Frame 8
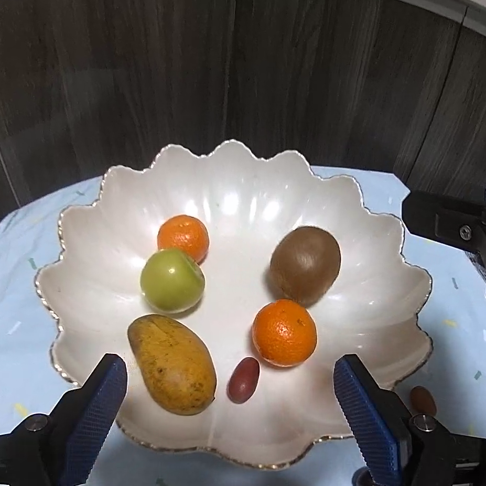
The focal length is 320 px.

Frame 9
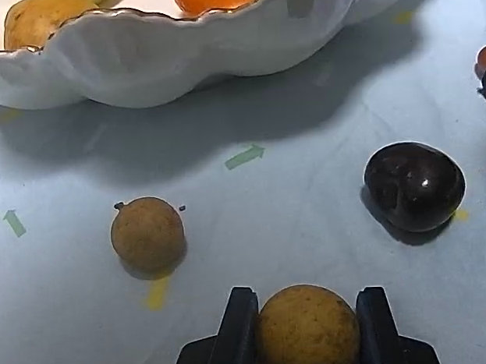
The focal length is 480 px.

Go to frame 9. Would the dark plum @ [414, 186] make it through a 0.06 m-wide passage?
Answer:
Yep.
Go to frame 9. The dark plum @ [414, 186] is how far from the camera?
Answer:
Roughly 0.130 m from the viewpoint.
